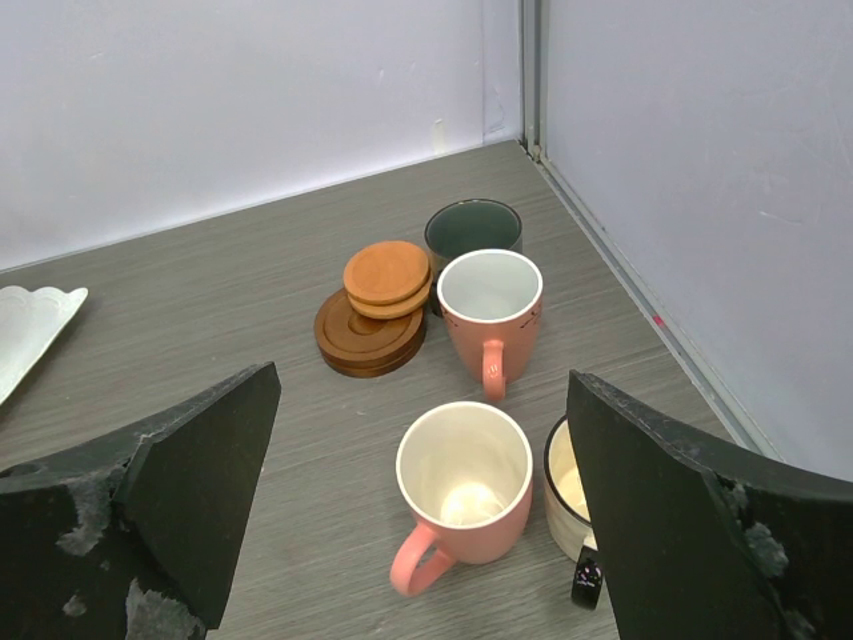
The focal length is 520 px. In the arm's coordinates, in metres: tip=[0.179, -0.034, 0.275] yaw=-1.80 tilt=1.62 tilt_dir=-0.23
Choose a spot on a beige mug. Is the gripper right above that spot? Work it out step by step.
Beige mug: at (567, 512)
Where the gripper would land: (493, 619)
Error right in the picture ≈ 0.052 m
Error up in the picture ≈ 0.040 m
Picture right, in the arm's axes = (cos(yaw), sin(yaw)) = (cos(-1.80), sin(-1.80)) = (-0.227, -0.974)
Picture up, in the arm's axes = (-sin(yaw), cos(yaw)) = (0.974, -0.227)
Move = error right × picture right + error up × picture up = 0.052 × (-0.227, -0.974) + 0.040 × (0.974, -0.227) = (0.027, -0.060) m
New position = tip + move = (0.179, -0.034) + (0.027, -0.060) = (0.206, -0.094) m
Distance to move = √(0.027² + (-0.060)²) = 0.066 m
Lined up (within 0.02 m)? 0.066 ≥ 0.02, so no
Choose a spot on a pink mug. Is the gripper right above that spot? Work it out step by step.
Pink mug: at (463, 456)
Where the gripper would land: (493, 619)
Error right in the picture ≈ -0.010 m
Error up in the picture ≈ 0.090 m
Picture right, in the arm's axes = (cos(yaw), sin(yaw)) = (cos(-1.80), sin(-1.80)) = (-0.227, -0.974)
Picture up, in the arm's axes = (-sin(yaw), cos(yaw)) = (0.974, -0.227)
Move = error right × picture right + error up × picture up = -0.010 × (-0.227, -0.974) + 0.090 × (0.974, -0.227) = (0.090, -0.011) m
New position = tip + move = (0.179, -0.034) + (0.090, -0.011) = (0.269, -0.045) m
Distance to move = √(0.090² + (-0.011)²) = 0.091 m
Lined up (within 0.02 m)? 0.091 ≥ 0.02, so no
